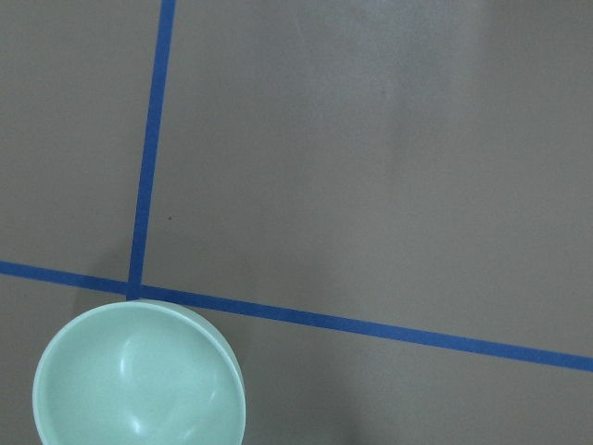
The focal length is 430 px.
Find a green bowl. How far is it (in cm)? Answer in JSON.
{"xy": [141, 371], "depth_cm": 31.1}
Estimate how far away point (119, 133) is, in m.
0.31
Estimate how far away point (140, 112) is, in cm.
30.3
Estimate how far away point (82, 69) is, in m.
0.30
